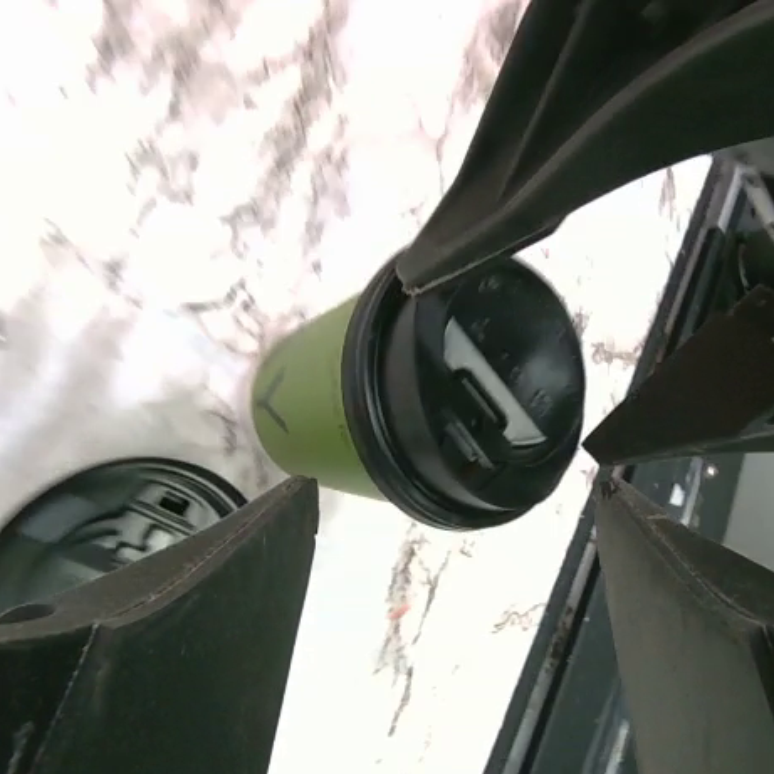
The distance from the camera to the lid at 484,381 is 19.1 cm.
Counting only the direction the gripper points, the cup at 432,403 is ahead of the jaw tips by 3.2 cm.
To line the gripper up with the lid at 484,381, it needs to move 0.7 cm to the right.
